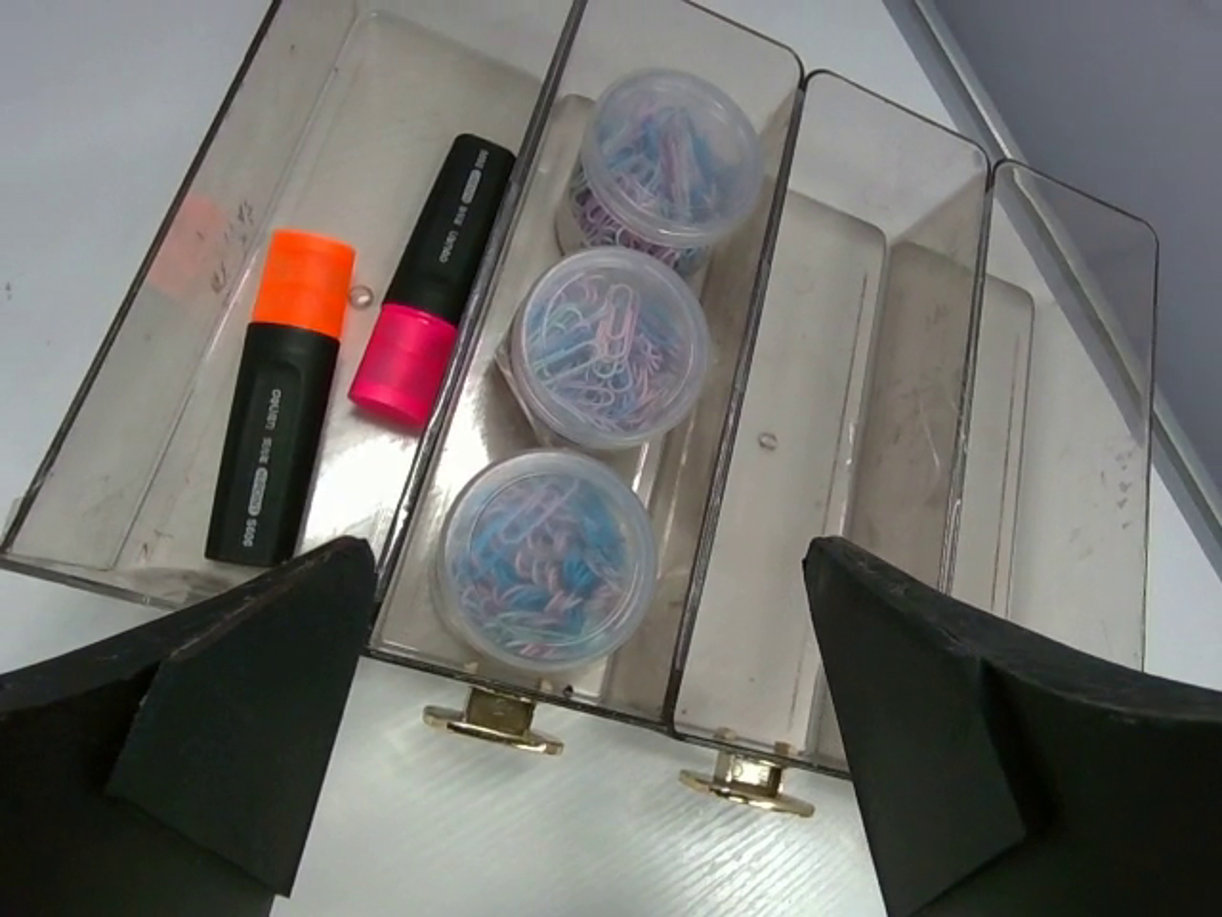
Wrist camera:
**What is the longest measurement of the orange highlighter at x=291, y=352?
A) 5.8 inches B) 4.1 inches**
B)

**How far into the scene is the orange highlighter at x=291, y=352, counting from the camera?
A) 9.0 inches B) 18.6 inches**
A)

